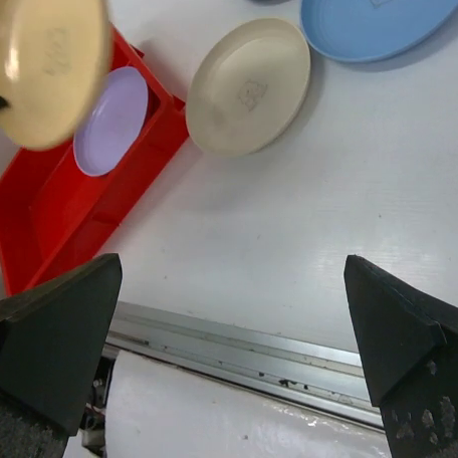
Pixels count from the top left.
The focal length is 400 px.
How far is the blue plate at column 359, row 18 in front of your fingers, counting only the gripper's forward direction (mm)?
Still 392 mm.
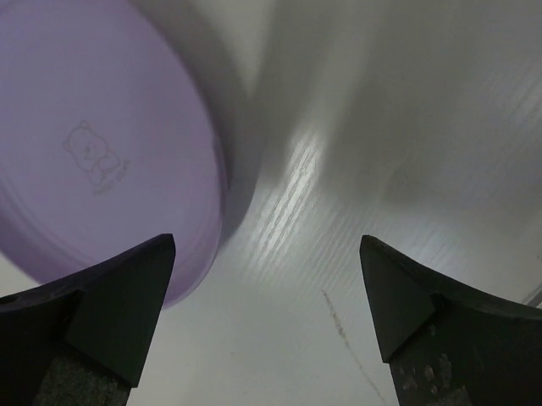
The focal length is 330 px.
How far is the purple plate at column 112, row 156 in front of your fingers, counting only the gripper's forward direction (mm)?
Still 67 mm.
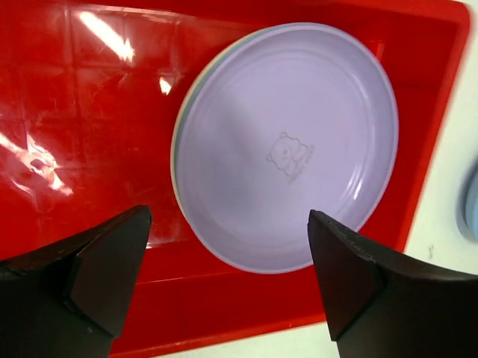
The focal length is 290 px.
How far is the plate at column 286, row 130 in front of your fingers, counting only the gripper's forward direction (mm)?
Still 102 mm.
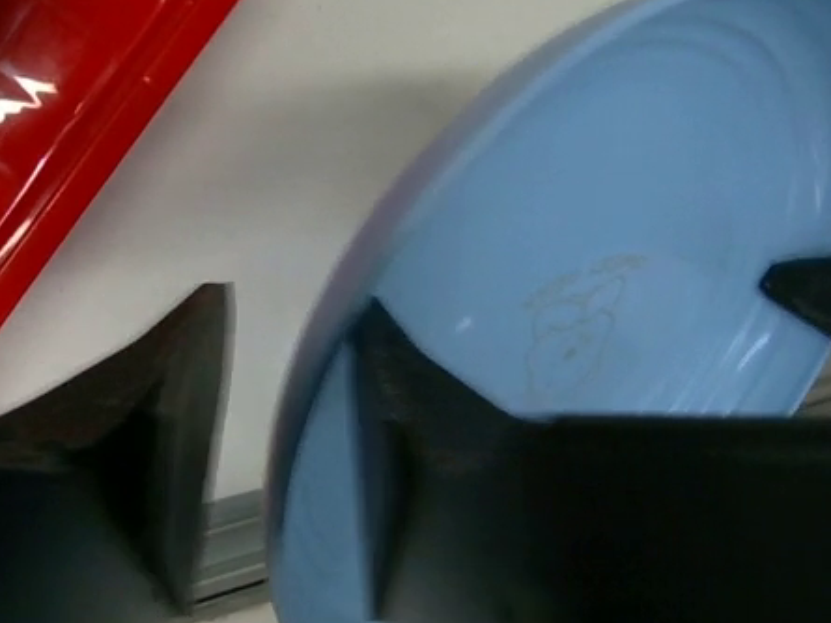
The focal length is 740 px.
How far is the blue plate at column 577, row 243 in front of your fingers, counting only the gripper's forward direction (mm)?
Still 37 mm.
